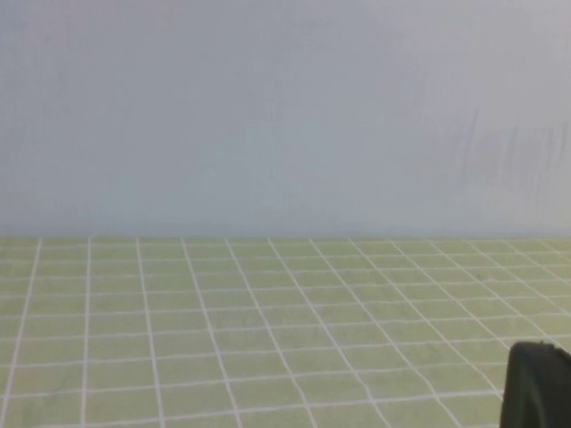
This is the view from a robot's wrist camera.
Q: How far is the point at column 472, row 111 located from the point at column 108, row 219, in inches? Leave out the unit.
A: 16.0
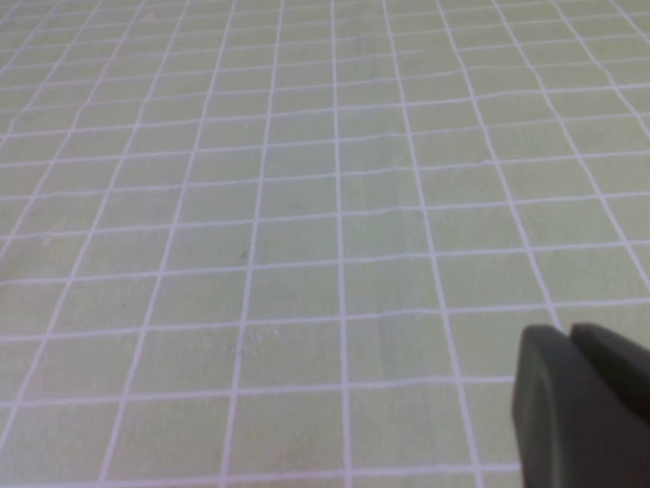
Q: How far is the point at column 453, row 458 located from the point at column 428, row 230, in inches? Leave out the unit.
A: 5.4
